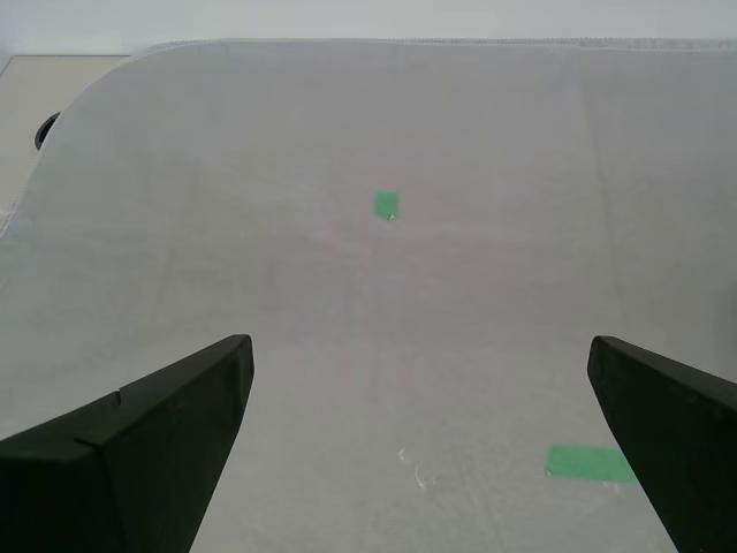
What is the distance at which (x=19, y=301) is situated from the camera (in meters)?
0.345

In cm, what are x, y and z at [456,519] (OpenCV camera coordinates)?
(4.7, 14.0, 26.4)

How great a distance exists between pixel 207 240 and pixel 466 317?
0.212 m

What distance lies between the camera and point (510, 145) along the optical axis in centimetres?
39.0

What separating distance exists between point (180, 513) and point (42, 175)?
443mm

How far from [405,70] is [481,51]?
0.080 m

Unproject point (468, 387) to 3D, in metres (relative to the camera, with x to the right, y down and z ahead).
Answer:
(0.060, 0.070, 0.298)

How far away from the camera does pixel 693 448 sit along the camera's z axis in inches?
2.94

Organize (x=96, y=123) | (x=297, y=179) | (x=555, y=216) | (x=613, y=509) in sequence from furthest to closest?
(x=96, y=123) → (x=297, y=179) → (x=555, y=216) → (x=613, y=509)

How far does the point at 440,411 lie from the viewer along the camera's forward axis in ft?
0.958

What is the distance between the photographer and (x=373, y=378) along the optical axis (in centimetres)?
30.4

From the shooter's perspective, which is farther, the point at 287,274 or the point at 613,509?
the point at 287,274

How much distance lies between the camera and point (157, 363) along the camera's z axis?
0.317m

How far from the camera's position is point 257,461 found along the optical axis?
0.284 meters

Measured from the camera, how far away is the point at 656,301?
0.318 meters

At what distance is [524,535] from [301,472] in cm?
13.7

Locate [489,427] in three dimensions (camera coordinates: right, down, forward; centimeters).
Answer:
(7.1, 9.3, 28.6)

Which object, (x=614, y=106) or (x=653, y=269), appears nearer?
(x=653, y=269)

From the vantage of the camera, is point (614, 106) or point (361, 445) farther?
point (614, 106)

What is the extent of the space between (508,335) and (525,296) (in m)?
0.034

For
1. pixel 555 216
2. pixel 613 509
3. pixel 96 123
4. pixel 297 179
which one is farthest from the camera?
pixel 96 123

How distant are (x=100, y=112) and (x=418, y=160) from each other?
315 mm

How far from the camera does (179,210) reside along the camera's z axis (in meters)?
0.378
